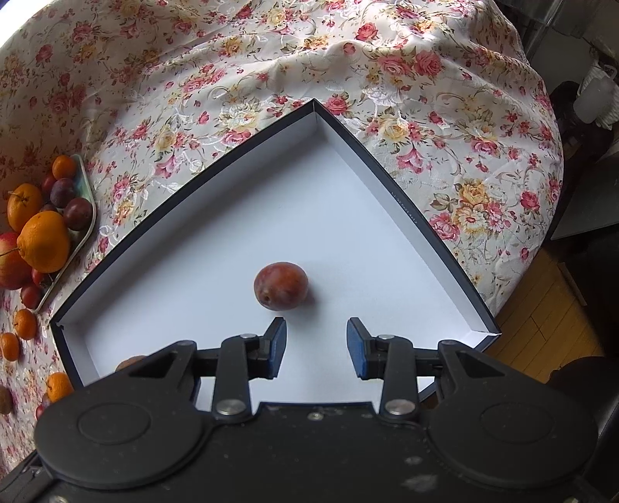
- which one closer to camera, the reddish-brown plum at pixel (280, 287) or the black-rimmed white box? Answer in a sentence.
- When the reddish-brown plum at pixel (280, 287) and the black-rimmed white box are compared by distance to the camera, the closer is the reddish-brown plum.
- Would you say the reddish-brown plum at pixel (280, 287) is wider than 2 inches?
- Nope.
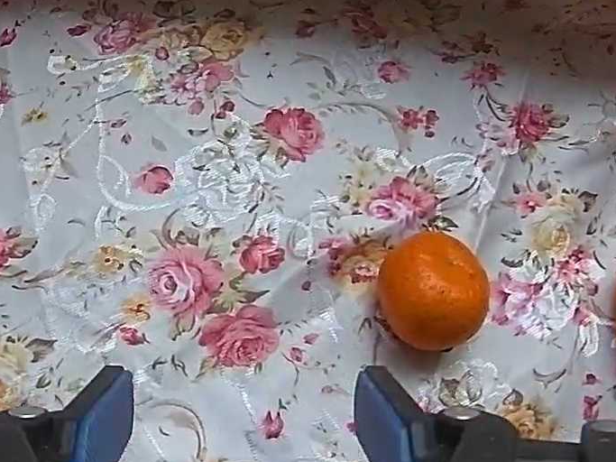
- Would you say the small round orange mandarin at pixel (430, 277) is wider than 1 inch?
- Yep.
